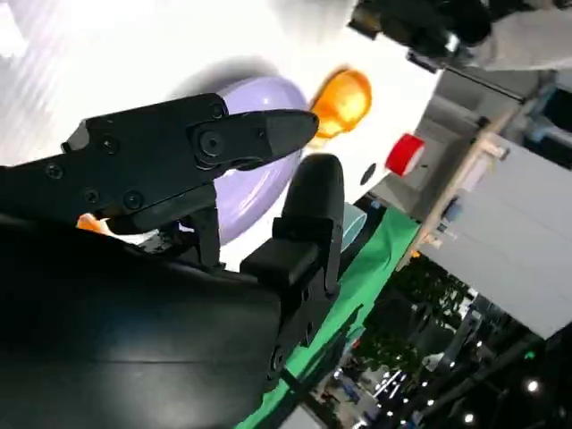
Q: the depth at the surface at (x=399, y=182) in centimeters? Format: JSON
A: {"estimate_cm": 239}
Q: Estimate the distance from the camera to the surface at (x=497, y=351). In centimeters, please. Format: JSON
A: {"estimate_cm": 432}
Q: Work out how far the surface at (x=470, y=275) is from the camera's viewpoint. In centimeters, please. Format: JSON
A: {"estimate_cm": 250}
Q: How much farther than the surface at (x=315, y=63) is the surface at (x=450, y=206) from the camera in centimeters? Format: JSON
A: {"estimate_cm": 195}
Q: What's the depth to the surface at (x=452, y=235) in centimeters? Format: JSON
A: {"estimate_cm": 245}
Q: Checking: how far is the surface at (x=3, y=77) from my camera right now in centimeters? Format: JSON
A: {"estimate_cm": 18}
